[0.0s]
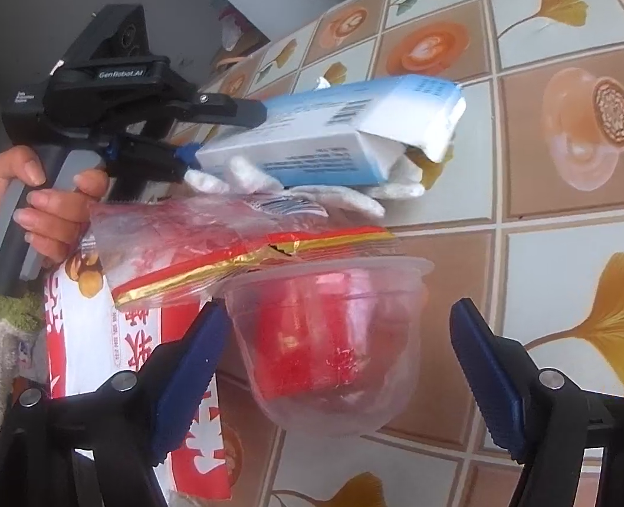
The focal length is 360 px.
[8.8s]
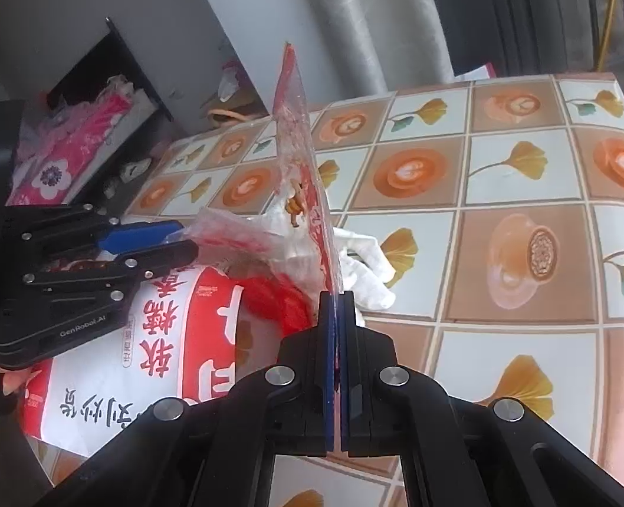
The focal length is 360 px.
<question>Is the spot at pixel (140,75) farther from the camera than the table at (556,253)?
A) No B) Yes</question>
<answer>B) Yes</answer>
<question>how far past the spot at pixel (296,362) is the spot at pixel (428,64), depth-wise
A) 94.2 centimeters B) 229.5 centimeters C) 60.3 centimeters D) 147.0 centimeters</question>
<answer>C) 60.3 centimeters</answer>
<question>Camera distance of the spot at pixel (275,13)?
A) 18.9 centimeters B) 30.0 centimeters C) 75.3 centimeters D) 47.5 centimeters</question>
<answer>C) 75.3 centimeters</answer>
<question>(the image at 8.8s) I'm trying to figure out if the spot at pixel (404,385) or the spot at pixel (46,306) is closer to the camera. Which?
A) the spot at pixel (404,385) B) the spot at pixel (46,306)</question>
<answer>A) the spot at pixel (404,385)</answer>
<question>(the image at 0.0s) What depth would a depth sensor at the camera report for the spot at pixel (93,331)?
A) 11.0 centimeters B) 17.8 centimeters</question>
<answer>B) 17.8 centimeters</answer>
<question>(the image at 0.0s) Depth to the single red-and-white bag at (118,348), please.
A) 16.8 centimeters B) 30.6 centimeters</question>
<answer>A) 16.8 centimeters</answer>
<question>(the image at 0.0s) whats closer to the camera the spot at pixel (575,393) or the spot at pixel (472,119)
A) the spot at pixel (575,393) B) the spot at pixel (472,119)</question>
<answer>A) the spot at pixel (575,393)</answer>
